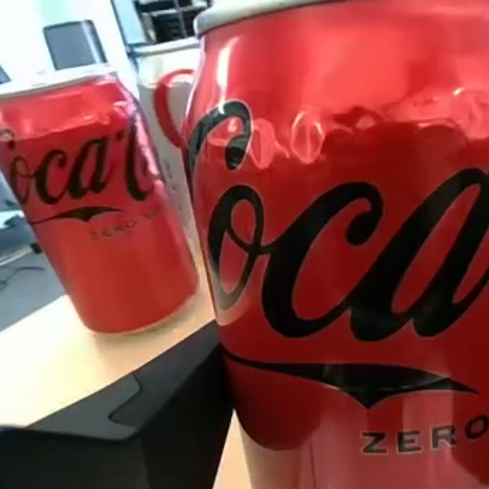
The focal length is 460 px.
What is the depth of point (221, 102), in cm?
6.6
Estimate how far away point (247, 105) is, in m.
0.064
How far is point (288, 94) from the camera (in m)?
0.061
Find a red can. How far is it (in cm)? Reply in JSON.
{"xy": [68, 136], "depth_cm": 18.1}
